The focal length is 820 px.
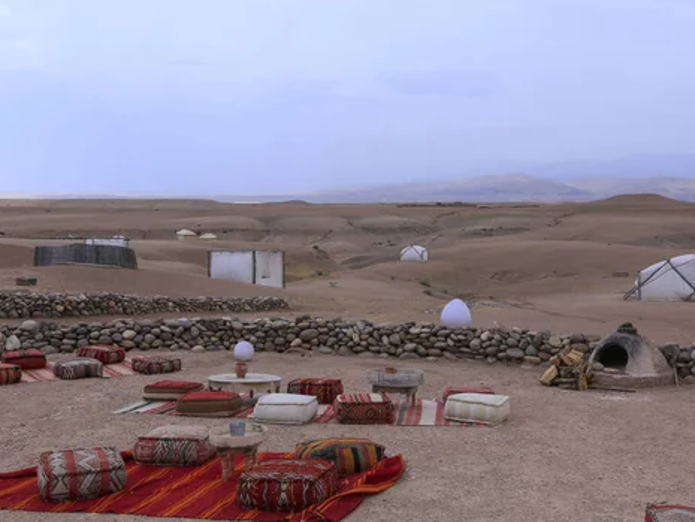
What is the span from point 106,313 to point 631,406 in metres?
11.6

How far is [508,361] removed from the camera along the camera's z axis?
1274 centimetres

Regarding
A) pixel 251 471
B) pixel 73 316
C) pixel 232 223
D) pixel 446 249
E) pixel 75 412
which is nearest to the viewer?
pixel 251 471

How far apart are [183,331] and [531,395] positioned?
6.54 meters

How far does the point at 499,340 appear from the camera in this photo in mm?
12896

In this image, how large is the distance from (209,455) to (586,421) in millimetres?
4239

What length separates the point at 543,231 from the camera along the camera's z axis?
54354 millimetres

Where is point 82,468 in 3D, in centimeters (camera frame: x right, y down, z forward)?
(-192, 151, 602)

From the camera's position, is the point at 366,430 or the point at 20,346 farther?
the point at 20,346

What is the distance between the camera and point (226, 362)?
13.1m

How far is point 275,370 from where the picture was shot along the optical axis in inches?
491

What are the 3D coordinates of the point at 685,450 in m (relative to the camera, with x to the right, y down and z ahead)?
(3.20, 1.80, 7.60)

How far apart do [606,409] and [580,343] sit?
8.45 ft

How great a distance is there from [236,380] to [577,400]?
4.22 meters

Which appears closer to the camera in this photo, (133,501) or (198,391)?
(133,501)

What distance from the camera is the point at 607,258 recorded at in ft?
117

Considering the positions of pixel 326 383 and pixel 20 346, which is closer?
pixel 326 383

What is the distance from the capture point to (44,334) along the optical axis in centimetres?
1385

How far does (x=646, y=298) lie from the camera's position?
22.1 m

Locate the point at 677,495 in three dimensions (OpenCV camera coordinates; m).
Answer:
(2.56, 1.82, 6.21)

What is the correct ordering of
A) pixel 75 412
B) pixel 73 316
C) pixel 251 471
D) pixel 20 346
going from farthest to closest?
1. pixel 73 316
2. pixel 20 346
3. pixel 75 412
4. pixel 251 471

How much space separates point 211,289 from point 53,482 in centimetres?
1675

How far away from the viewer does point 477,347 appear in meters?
13.0
